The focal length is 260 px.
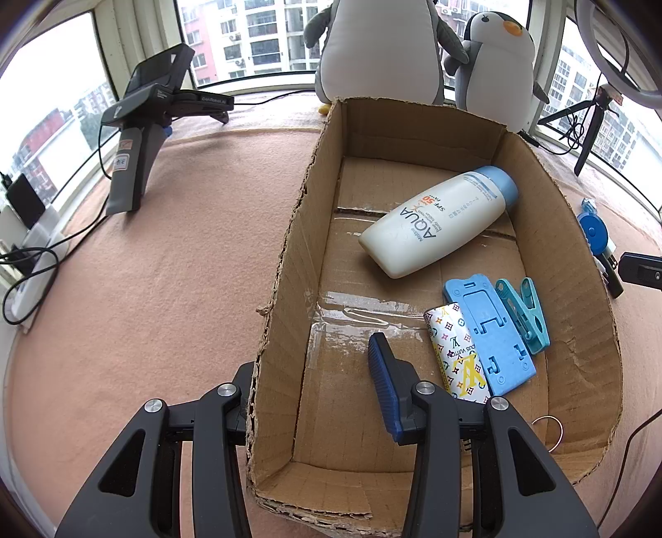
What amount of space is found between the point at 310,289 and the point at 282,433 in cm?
7.0

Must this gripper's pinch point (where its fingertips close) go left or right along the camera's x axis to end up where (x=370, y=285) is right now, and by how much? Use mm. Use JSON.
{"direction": "right", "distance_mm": 27}

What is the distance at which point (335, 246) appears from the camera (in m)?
0.165

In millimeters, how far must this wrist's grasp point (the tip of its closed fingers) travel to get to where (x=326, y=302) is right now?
24

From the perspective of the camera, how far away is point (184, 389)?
4.74 inches

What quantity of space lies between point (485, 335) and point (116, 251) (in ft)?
0.973

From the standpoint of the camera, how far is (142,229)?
19.0cm

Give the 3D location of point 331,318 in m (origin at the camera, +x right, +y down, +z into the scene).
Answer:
(0.003, 0.023, 0.139)

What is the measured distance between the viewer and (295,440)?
10.4 centimetres

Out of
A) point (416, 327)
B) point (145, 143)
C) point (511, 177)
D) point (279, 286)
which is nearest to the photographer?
point (279, 286)

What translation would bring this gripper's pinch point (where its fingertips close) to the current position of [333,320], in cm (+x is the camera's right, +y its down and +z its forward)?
(0.4, -1.0, 0.7)

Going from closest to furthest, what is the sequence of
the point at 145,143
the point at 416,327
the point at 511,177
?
the point at 416,327 < the point at 511,177 < the point at 145,143

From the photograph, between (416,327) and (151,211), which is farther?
(151,211)

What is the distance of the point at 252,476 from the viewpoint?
52 mm

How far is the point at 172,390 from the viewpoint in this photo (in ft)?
0.393

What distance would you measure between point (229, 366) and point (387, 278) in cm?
10.6

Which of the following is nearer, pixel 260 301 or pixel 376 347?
pixel 376 347

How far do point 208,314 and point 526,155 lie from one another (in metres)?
0.272

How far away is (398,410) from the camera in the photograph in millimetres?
71

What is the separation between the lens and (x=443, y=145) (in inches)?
7.65

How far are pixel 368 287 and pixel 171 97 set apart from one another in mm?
274

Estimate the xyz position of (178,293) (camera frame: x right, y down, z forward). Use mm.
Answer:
(-101, 12, 154)

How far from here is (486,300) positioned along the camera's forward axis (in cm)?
13.3

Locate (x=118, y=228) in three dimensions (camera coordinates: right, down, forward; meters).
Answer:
(-0.215, -0.049, 0.195)

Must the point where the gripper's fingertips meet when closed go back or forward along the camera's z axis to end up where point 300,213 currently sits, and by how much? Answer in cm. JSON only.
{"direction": "back", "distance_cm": 2.7}

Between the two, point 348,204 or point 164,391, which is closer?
point 164,391

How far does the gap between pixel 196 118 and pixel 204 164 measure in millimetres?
193
